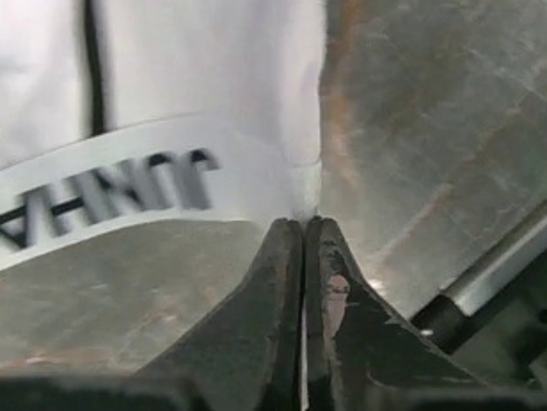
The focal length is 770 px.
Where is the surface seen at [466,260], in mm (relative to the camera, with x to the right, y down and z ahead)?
(75, 21, 297)

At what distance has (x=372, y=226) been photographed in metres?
0.287

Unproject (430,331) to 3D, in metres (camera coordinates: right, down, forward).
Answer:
(0.061, 0.048, 0.297)

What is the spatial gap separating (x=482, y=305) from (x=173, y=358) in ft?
0.768

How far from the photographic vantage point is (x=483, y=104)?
290mm

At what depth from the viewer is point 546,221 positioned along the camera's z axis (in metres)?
0.301

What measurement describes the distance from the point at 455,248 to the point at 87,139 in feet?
0.466

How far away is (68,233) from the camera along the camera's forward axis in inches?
10.39

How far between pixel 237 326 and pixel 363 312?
16 millimetres

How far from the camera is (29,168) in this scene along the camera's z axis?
0.258 meters

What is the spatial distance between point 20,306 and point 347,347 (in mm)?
201

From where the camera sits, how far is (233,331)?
9.2 cm

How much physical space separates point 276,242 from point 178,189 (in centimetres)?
14.4

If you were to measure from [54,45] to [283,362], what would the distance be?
0.199 meters

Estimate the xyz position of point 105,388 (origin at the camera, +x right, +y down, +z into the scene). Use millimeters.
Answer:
(-7, 8, 35)

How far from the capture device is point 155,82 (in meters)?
0.262

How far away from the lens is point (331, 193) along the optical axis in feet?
0.927

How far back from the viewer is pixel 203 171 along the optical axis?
269 millimetres
